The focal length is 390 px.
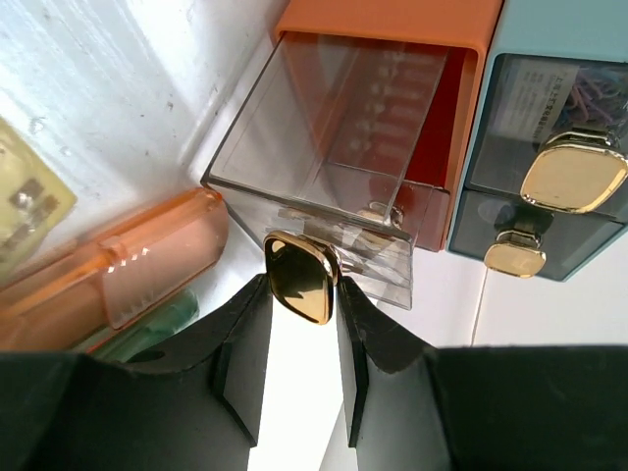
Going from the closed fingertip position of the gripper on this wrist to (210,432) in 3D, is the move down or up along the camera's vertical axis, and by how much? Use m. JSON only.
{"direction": "down", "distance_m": 0.017}

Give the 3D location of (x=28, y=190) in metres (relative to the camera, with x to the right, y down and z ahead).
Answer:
(-0.049, -0.009, 0.065)

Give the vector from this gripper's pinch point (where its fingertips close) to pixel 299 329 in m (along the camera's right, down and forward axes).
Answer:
(-0.006, 0.044, 0.112)

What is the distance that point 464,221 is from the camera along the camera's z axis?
207 millimetres

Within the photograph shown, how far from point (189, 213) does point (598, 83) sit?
0.398ft

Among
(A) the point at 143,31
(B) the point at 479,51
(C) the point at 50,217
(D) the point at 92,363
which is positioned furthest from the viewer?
(B) the point at 479,51

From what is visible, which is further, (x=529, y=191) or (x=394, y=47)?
(x=529, y=191)

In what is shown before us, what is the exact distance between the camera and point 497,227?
0.659 ft

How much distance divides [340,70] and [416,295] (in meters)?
0.48

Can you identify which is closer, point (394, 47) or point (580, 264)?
point (394, 47)

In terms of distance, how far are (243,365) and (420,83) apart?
0.354ft

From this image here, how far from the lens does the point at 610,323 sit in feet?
1.69

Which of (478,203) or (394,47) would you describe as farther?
(478,203)

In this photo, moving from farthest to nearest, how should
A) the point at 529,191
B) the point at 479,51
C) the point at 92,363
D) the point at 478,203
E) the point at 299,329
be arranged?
the point at 299,329, the point at 478,203, the point at 529,191, the point at 479,51, the point at 92,363

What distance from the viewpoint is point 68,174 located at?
0.08m

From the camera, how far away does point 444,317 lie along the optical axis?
1.818 ft

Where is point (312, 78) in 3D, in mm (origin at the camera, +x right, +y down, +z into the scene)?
(-2, -64, 150)

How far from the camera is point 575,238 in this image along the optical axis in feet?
0.61

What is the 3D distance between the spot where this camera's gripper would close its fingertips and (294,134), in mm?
71

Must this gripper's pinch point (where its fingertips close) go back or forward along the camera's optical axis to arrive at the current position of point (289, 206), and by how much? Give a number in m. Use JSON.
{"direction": "back", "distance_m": 0.035}

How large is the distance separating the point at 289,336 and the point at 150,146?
169 millimetres

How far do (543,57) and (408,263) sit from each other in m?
0.07

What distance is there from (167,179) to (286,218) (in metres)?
0.04

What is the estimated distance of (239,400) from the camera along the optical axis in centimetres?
8.3

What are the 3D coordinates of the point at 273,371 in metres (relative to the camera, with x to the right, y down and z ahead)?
(-0.026, 0.079, 0.232)

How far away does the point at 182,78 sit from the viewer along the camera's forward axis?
106 millimetres

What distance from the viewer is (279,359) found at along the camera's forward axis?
0.780 ft
